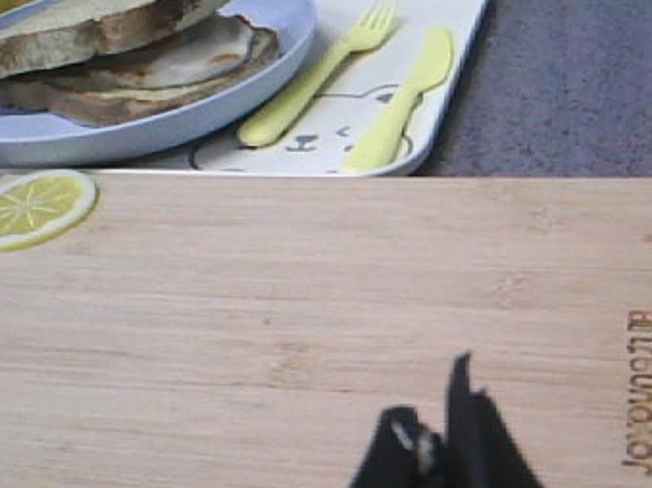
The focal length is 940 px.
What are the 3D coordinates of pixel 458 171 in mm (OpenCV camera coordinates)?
(62, -34, 439)

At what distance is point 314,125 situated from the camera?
1.622 feet

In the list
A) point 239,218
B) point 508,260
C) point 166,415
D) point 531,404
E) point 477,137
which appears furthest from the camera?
point 477,137

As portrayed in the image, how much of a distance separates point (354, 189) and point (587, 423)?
16.5 centimetres

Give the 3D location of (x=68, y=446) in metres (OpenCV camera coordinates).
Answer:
(-0.082, 0.065, 0.319)

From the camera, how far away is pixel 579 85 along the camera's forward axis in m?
0.487

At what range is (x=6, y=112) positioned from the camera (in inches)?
21.63

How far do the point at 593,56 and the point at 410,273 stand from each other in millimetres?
225

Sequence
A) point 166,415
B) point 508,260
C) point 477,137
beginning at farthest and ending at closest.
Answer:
point 477,137 → point 508,260 → point 166,415

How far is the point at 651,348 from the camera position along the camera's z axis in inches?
11.82

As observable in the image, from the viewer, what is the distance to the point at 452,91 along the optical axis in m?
0.487

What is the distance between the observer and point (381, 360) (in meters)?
0.322

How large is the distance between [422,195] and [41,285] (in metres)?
0.158

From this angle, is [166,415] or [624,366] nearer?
[624,366]

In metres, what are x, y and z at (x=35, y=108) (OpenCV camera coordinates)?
(-0.156, -0.074, 0.534)

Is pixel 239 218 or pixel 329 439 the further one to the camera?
pixel 239 218

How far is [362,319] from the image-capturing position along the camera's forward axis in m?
0.340

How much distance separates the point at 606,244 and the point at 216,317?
0.148 m

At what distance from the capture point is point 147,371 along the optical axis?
0.341 meters

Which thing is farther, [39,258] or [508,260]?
[39,258]

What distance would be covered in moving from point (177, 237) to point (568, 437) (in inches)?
7.67

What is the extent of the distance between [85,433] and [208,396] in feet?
0.132

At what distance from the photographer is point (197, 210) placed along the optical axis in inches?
16.56
